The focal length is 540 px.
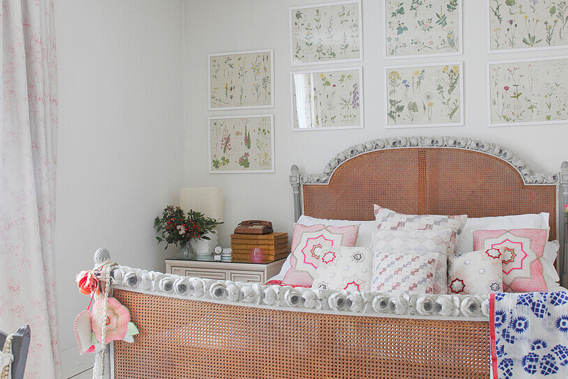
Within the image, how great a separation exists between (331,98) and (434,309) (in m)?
2.61

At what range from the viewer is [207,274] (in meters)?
4.01

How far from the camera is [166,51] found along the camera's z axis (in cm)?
437

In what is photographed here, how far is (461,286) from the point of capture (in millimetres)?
2811

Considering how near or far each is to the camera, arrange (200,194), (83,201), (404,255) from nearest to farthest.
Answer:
(404,255), (83,201), (200,194)

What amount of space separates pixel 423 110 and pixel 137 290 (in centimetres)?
255

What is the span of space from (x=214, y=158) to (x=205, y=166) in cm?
11

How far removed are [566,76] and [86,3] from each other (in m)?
3.19

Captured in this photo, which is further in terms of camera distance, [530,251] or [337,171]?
[337,171]

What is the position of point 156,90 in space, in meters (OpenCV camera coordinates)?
(-0.97, -0.76, 4.24)

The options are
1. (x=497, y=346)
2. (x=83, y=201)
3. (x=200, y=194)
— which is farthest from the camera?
(x=200, y=194)

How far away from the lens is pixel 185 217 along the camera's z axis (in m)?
4.21

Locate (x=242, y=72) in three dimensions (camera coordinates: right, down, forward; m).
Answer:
(-0.33, -0.93, 4.39)

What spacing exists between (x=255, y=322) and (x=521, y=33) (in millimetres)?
2879

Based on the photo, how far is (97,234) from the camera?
3.61 meters

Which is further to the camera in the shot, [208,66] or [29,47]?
[208,66]

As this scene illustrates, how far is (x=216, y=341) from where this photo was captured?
202 centimetres

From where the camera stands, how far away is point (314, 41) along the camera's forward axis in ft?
13.7

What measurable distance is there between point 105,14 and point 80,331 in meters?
2.38

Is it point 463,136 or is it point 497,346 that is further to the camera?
point 463,136

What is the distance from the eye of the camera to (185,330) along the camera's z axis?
6.77ft

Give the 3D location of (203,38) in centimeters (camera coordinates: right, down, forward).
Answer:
(-66, -124, 453)

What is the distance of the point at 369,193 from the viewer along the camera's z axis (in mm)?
3913
